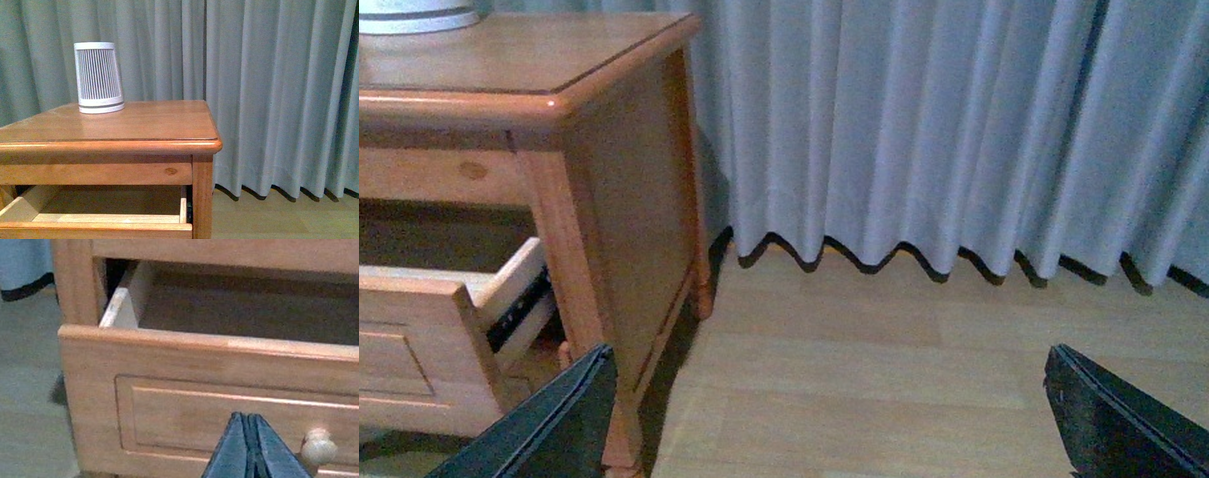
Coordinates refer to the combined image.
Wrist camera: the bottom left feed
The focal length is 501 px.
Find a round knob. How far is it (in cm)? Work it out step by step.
Pixel: (319, 449)
Edges: (308, 433), (325, 463)
Size in the image = sqrt((325 - 308)^2 + (463 - 433)^2) = 34 px
Actual size ≈ 2.3 cm
Depth = focal length * actual size / size in the image = 501 * 2.3 / 34 = 33.9 cm
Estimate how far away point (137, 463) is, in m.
0.401
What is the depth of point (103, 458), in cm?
40.3
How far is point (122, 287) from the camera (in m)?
0.448
